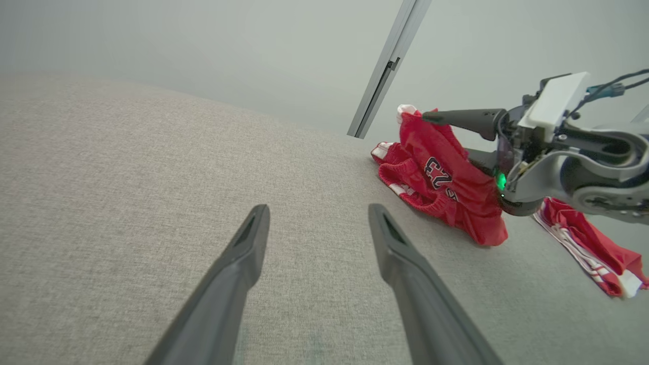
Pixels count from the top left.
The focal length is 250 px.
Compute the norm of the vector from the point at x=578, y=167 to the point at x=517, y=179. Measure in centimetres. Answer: Taking depth into account, the point at x=578, y=167 and the point at x=517, y=179 are 4 centimetres apart.
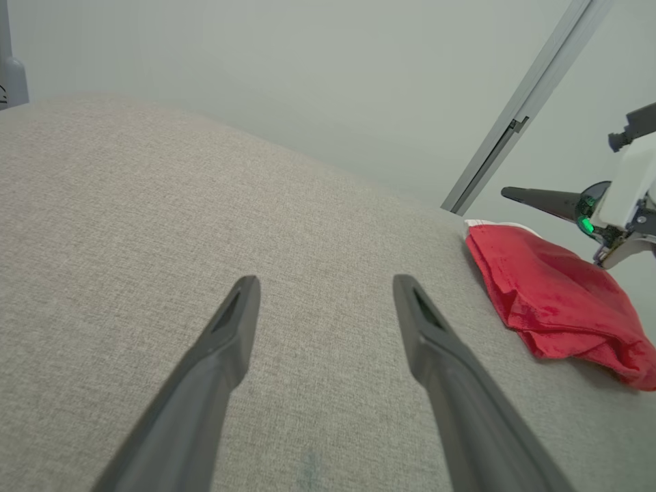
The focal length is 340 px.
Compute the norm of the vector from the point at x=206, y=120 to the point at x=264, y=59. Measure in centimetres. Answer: Taking depth into account, the point at x=206, y=120 and the point at x=264, y=59 are 26 centimetres apart.
